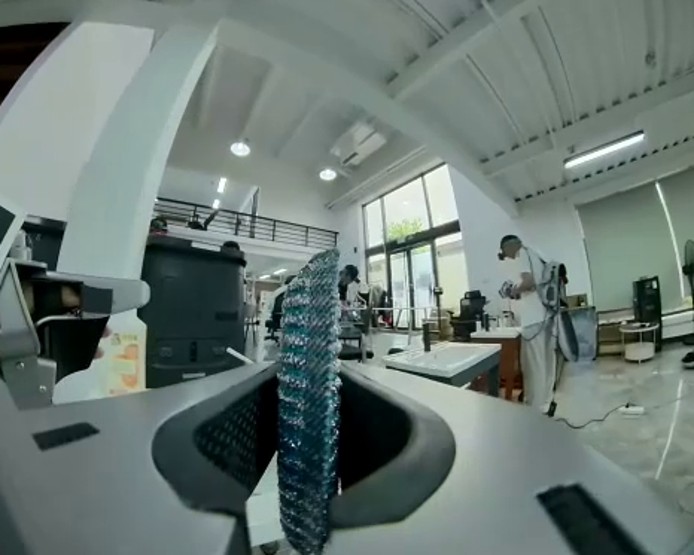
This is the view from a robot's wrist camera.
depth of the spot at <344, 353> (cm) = 155.2
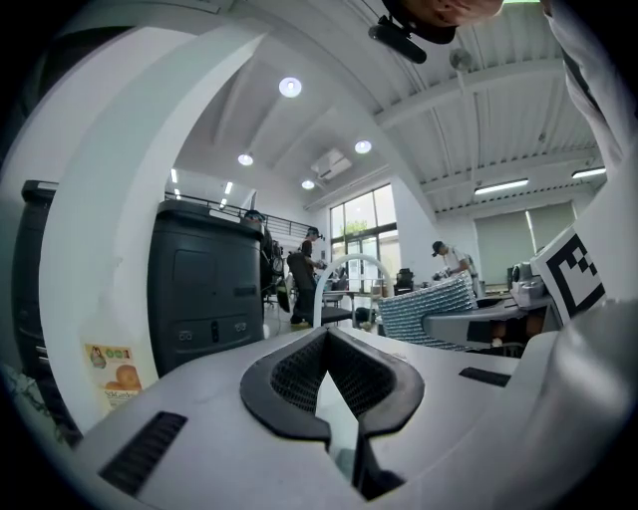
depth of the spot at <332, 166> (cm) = 513.6
